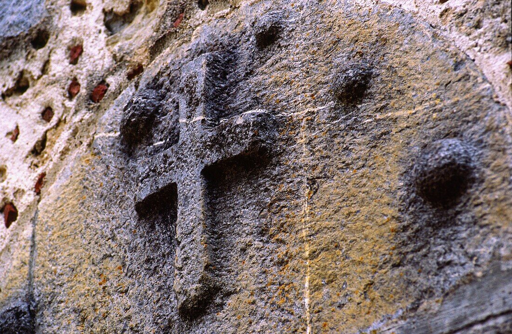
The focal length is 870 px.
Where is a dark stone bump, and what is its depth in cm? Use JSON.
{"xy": [444, 172], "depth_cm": 144.8}
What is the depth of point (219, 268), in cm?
165.1
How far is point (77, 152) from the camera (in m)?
2.127
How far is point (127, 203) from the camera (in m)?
1.923
